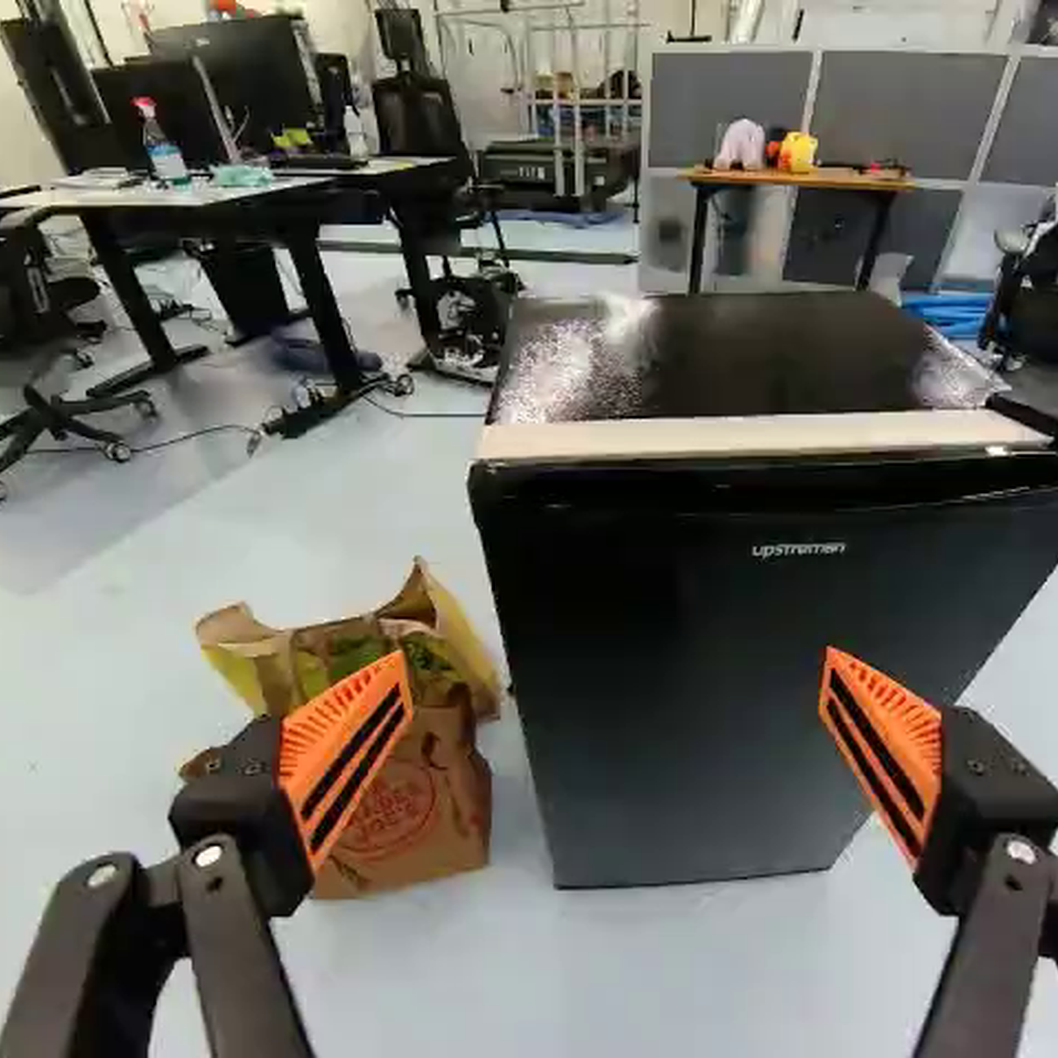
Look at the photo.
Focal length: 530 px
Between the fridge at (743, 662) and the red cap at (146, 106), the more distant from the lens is the red cap.
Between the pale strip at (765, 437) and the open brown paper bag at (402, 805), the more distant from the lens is the open brown paper bag.
